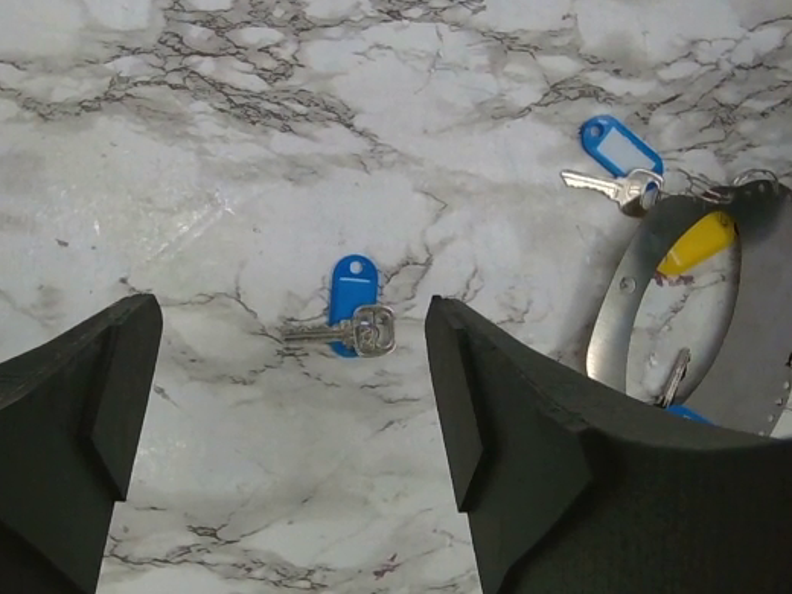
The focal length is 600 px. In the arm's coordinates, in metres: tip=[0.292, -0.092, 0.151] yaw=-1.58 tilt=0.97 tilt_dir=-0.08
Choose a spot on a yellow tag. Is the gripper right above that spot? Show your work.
Yellow tag: at (712, 235)
Spot straight below the gripper: (274, 301)
Error right in the image ≈ 0.223 m
Error up in the image ≈ 0.033 m
Image right, in the arm's axes = (cos(yaw), sin(yaw)) = (cos(-1.58), sin(-1.58)) = (-0.009, -1.000)
Image up, in the arm's axes = (-sin(yaw), cos(yaw)) = (1.000, -0.009)
Move = error right · image right + error up · image up = 0.223 · (-0.009, -1.000) + 0.033 · (1.000, -0.009) = (0.031, -0.223) m
Goal = tip + move = (0.292, -0.092) + (0.031, -0.223) = (0.323, -0.315) m
Length of the move = √(0.031² + (-0.223)²) = 0.225 m
Lined up (within 0.02 m)? 0.225 ≥ 0.02, so no
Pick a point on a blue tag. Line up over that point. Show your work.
Blue tag: at (609, 140)
Spot straight below the gripper: (274, 301)
Error right in the image ≈ 0.170 m
Error up in the image ≈ 0.082 m
Image right, in the arm's axes = (cos(yaw), sin(yaw)) = (cos(-1.58), sin(-1.58)) = (-0.009, -1.000)
Image up, in the arm's axes = (-sin(yaw), cos(yaw)) = (1.000, -0.009)
Move = error right · image right + error up · image up = 0.170 · (-0.009, -1.000) + 0.082 · (1.000, -0.009) = (0.080, -0.171) m
Goal = tip + move = (0.292, -0.092) + (0.080, -0.171) = (0.372, -0.263) m
Length of the move = √(0.080² + (-0.171)²) = 0.189 m
Lined up before moving (within 0.02 m)? 0.189 ≥ 0.02, so no
